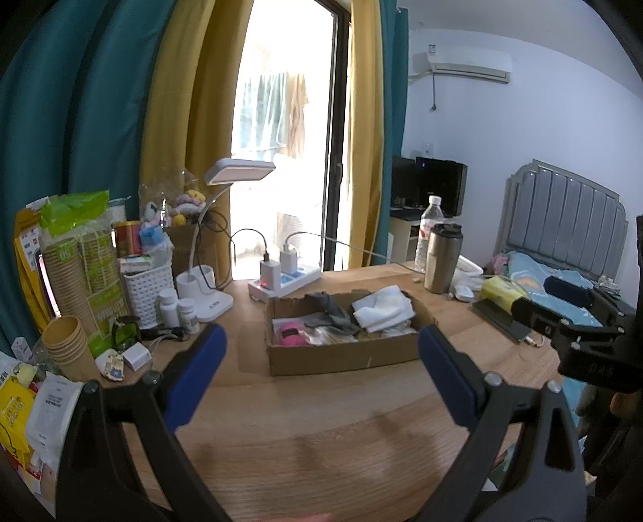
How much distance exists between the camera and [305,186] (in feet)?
6.216

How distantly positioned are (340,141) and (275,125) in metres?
0.597

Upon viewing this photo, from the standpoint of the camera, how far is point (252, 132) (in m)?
1.615

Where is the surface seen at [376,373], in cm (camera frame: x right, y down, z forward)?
(8.7, 17.4, 34.3)

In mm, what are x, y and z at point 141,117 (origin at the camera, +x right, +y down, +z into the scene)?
(-462, -371, 434)

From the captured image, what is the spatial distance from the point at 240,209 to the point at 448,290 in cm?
193.9

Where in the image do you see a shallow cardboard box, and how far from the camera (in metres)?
[342,357], 0.322 metres

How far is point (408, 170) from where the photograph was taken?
178.8 cm

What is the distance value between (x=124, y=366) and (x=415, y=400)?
1.470ft

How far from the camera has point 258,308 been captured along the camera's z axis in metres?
0.498

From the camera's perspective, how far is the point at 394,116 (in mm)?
1531

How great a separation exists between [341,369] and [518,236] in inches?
88.06

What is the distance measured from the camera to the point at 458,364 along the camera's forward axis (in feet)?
0.257

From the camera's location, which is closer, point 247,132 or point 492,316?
point 492,316

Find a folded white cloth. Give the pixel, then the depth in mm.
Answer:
(383, 307), 413 mm

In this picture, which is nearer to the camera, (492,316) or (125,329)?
(125,329)

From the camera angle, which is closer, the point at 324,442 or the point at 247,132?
the point at 324,442

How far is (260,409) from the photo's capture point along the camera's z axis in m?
0.271

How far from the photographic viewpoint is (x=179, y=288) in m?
0.425

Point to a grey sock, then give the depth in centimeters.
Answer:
(333,311), 40.2 centimeters
